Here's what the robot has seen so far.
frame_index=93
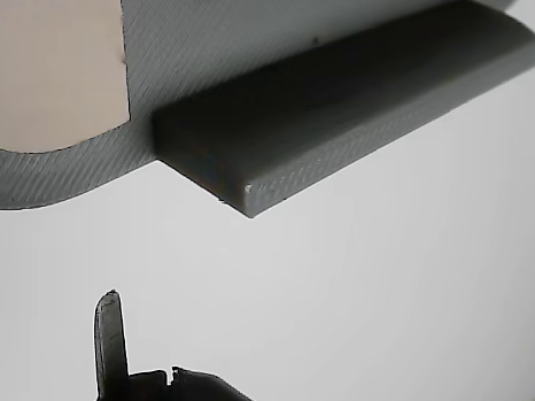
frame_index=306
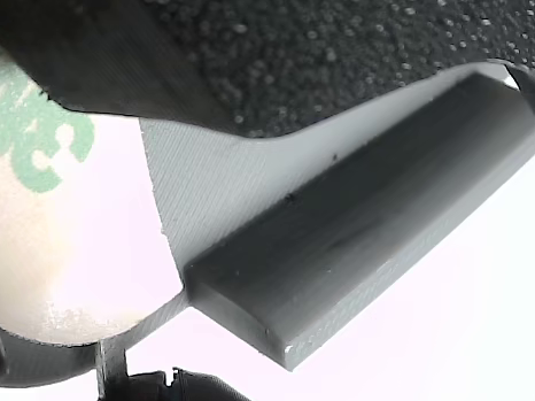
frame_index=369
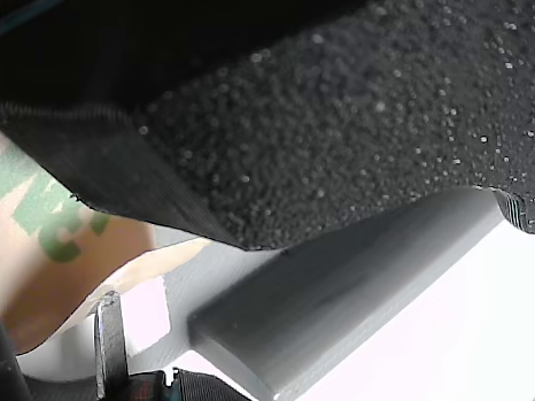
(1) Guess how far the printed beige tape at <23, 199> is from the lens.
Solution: 97 millimetres.
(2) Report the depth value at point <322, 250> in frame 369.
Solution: 148 millimetres.
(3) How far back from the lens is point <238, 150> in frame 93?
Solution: 113 millimetres.
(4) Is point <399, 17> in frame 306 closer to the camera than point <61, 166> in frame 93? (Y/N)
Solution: Y.
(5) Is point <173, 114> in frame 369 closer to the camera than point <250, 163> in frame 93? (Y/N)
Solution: Y.
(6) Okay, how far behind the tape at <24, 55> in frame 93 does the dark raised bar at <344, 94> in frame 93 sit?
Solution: 31 millimetres.
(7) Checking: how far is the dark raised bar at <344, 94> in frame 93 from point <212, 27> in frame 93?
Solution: 25 millimetres.
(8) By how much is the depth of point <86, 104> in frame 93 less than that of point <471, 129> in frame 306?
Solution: 45 millimetres.
